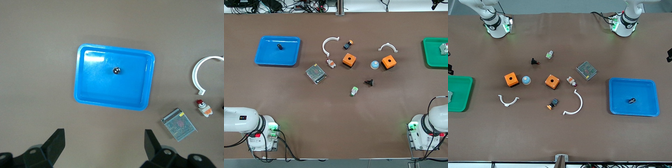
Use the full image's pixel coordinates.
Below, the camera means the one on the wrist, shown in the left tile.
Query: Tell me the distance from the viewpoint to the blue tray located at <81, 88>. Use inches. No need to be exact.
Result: 25 inches
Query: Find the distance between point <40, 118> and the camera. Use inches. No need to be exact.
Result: 26 inches
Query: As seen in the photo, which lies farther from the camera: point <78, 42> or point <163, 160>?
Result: point <78, 42>
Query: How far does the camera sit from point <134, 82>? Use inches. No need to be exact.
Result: 25 inches
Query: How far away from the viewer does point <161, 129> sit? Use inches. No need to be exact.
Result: 26 inches
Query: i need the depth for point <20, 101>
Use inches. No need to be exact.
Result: 26 inches
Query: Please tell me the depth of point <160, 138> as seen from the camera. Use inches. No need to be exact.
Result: 26 inches
